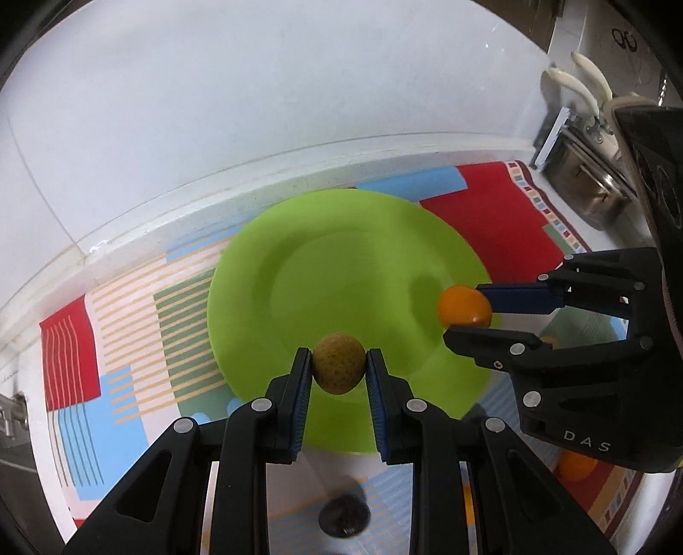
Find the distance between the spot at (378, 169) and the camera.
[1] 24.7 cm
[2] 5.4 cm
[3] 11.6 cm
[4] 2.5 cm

[1] 24.7 cm

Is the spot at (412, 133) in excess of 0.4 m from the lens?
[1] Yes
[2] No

[2] No

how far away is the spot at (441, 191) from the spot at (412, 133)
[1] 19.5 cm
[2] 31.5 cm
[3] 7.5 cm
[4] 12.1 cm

[3] 7.5 cm

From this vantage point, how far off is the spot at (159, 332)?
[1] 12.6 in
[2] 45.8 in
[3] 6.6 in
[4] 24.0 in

[3] 6.6 in

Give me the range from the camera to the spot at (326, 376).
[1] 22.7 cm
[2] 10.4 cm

[2] 10.4 cm

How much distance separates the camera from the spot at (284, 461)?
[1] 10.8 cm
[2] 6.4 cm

[2] 6.4 cm

